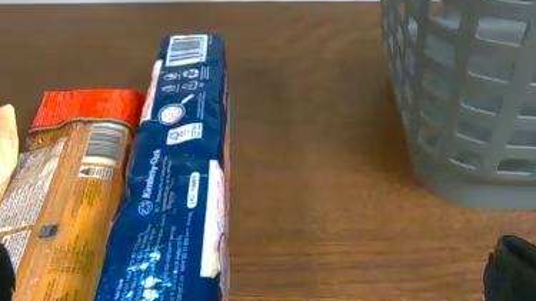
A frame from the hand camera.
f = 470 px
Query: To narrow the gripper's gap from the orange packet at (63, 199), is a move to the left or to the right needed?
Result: left
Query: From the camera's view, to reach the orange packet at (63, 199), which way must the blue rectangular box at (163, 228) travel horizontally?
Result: left
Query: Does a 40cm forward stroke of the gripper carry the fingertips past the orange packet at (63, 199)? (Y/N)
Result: Y
